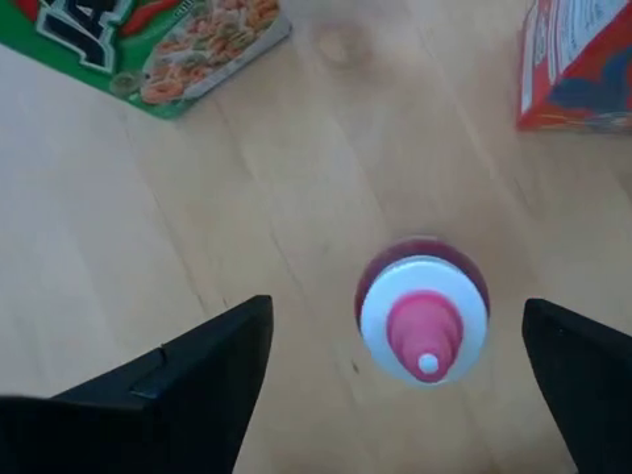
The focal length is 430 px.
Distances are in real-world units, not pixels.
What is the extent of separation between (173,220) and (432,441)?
6.09 inches

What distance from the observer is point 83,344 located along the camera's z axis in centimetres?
21.9

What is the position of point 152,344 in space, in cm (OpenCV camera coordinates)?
(-7.8, 5.1, 21.1)

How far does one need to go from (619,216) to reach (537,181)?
0.04 meters

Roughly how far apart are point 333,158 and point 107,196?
111mm

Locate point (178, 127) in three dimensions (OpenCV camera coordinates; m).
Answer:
(-0.063, -0.051, 0.204)

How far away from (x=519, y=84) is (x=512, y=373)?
0.12 metres

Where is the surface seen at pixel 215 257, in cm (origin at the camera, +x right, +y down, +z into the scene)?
(-4.6, 0.9, 20.2)

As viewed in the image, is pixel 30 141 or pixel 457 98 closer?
pixel 457 98

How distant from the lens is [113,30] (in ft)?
0.46

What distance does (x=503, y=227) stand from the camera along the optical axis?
0.17m

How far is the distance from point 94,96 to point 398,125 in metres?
0.15

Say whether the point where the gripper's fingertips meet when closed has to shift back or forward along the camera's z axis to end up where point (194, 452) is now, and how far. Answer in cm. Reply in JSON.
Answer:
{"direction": "back", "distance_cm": 3.7}

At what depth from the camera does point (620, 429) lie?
0.07 m

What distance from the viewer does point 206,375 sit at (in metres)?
0.07

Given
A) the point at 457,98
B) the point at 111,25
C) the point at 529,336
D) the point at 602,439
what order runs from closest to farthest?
the point at 602,439
the point at 529,336
the point at 111,25
the point at 457,98

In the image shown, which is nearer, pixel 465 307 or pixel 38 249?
pixel 465 307

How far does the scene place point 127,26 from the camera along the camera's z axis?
0.14 metres

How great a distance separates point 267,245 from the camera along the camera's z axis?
0.20 meters

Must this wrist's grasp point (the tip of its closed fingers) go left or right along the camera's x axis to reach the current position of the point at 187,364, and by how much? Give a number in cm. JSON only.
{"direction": "left", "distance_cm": 4.1}

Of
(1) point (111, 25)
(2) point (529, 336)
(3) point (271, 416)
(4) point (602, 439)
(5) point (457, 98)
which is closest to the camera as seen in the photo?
(4) point (602, 439)

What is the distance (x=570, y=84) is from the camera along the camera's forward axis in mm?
112

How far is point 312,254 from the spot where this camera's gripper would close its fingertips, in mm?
87

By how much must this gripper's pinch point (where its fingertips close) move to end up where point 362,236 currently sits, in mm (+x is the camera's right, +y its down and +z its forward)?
(0, -20, 78)

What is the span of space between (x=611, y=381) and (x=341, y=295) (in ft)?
0.41

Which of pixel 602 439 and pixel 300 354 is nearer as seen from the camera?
pixel 602 439

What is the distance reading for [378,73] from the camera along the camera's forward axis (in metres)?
0.18
